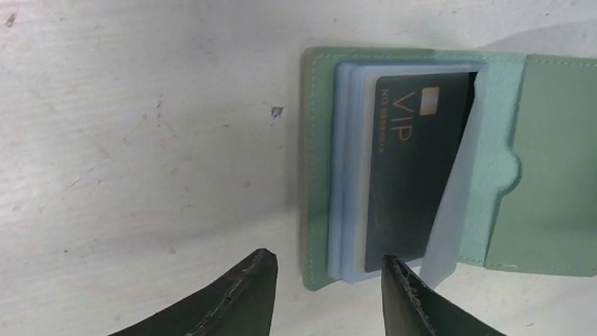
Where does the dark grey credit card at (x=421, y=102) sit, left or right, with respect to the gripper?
Right
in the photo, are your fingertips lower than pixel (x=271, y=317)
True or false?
False
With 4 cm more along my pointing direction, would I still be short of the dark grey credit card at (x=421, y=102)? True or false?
True
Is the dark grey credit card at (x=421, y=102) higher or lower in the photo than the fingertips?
Higher
